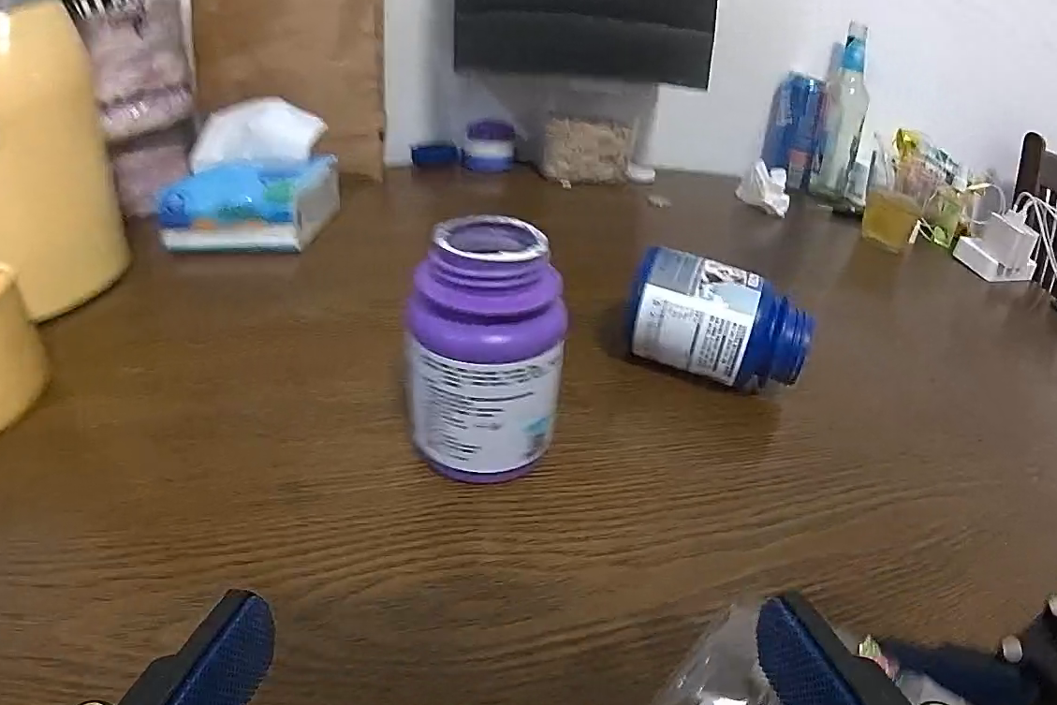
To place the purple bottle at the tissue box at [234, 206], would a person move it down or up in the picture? up
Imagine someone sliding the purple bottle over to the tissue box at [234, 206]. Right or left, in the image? left
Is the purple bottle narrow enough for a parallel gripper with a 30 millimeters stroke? no
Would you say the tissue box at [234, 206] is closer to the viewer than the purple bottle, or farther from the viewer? farther
